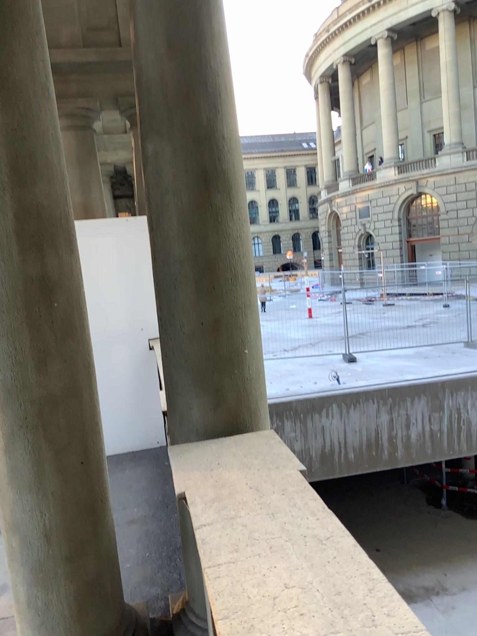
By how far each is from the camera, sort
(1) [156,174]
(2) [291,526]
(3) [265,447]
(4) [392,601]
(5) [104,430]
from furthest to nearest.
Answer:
(5) [104,430]
(1) [156,174]
(3) [265,447]
(2) [291,526]
(4) [392,601]

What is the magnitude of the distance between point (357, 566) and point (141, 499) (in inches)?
114

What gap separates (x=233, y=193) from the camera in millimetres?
2000

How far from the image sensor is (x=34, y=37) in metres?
1.84

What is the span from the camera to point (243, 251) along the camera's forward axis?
2.02 metres

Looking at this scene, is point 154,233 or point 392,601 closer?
point 392,601

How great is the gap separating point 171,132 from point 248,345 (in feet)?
2.73

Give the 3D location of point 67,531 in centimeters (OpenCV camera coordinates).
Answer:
(-61, 79, 190)

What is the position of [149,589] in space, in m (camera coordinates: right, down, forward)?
(-0.44, 1.37, 2.61)

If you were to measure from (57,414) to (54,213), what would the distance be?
0.72 metres

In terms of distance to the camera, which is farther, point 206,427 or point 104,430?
point 104,430

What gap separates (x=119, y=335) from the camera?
468cm

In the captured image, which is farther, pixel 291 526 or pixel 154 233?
pixel 154 233

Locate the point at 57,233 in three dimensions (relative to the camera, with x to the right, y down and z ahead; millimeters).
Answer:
(-641, -276, 1874)

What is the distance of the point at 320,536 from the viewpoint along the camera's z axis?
1162 mm

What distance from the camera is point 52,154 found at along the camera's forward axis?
1.88 m

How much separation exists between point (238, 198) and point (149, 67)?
0.56 m

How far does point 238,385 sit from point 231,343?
0.16 m

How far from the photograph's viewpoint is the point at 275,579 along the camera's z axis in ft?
3.38

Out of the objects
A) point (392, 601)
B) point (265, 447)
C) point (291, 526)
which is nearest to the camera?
point (392, 601)

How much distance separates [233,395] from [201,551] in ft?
2.74

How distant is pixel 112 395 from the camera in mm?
4672

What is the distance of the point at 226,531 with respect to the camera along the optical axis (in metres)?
1.24
